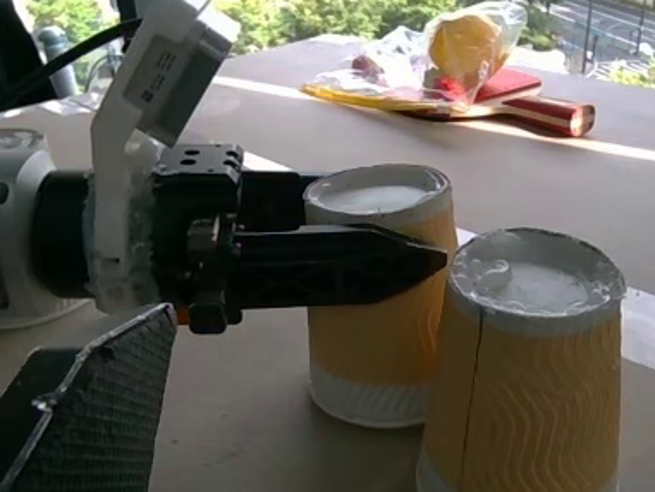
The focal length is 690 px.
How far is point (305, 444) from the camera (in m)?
0.264
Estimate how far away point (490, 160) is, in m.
0.513
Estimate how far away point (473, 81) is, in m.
0.621
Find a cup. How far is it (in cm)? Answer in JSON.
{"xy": [523, 424], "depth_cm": 20.0}
